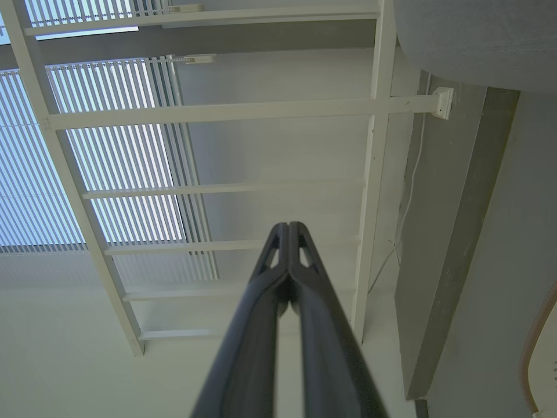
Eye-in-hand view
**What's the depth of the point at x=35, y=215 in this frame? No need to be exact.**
About 43 inches

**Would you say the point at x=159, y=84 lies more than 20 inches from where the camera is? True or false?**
True

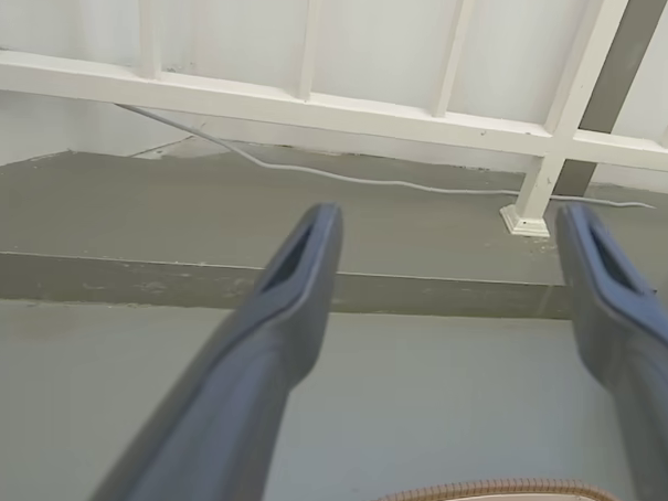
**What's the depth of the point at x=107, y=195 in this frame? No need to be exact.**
About 32 inches

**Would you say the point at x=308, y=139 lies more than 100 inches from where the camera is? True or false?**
False

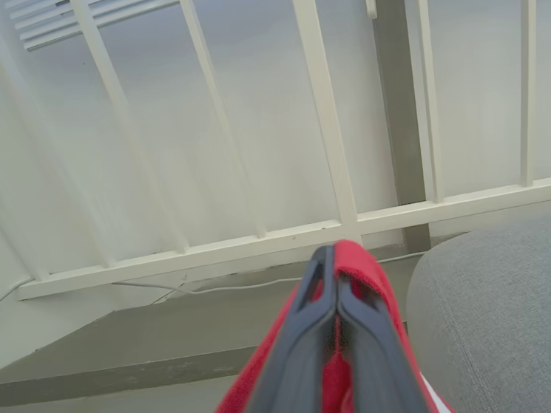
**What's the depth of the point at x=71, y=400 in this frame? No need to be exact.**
About 35 inches

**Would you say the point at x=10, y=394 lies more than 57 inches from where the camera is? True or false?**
False

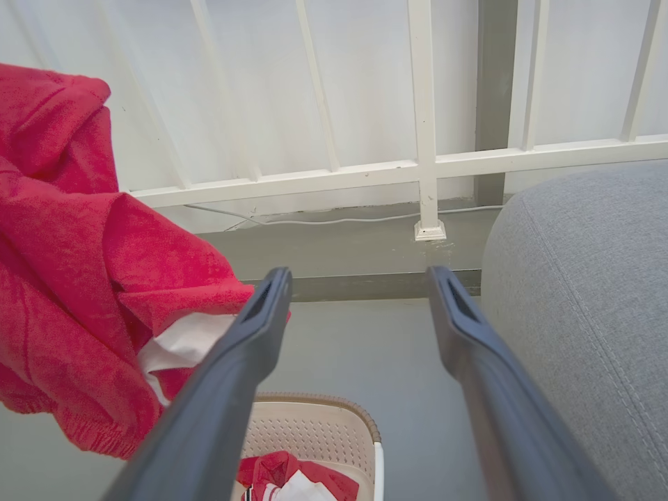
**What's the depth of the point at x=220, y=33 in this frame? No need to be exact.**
About 33 inches

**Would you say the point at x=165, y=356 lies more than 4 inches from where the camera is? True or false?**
True

